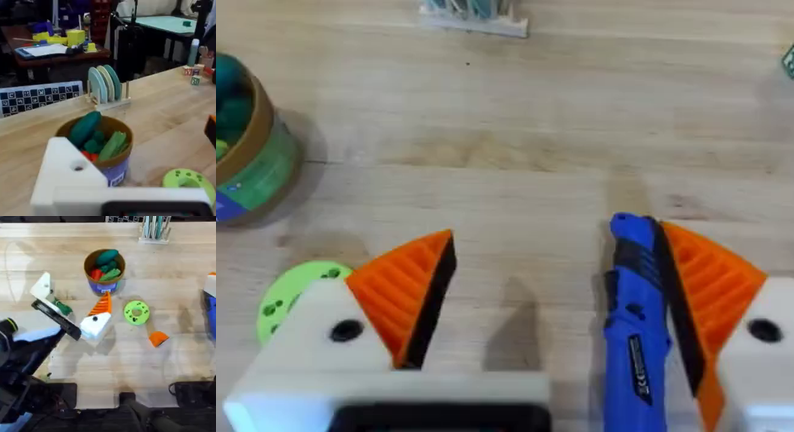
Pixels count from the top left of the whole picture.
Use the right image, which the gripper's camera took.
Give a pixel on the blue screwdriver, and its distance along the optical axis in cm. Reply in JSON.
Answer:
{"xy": [637, 320], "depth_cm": 34.3}

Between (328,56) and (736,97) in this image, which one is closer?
(736,97)

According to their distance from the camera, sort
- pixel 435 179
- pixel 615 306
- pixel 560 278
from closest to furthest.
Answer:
1. pixel 615 306
2. pixel 560 278
3. pixel 435 179

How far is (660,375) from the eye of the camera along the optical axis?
0.33m

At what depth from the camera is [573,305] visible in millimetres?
392

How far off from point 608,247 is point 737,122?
201 millimetres

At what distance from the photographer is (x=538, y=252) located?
0.41 metres

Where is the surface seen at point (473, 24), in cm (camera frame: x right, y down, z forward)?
(-3.5, -21.9, 50.8)

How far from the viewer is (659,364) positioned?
1.092 ft

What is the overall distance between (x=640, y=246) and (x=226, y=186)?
34.3cm

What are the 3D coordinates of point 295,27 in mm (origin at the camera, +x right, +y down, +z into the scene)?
(-241, -220, 534)

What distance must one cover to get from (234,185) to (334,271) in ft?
0.34

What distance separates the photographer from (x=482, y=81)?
48.9cm

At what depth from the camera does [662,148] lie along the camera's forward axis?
17.51 inches

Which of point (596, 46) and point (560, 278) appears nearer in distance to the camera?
point (560, 278)

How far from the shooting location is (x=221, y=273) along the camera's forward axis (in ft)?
1.39

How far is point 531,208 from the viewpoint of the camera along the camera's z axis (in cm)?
42.9

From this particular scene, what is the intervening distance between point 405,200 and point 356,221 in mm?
50
